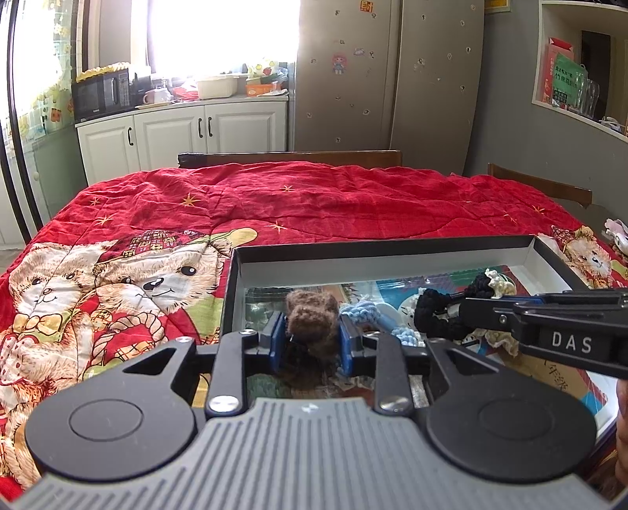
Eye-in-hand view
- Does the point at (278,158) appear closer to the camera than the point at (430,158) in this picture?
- yep
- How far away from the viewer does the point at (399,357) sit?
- approximately 3.3 in
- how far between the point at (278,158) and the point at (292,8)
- approximately 38.6 in
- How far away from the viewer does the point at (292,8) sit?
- approximately 38.5 in
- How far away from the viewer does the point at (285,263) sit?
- approximately 8.9 in
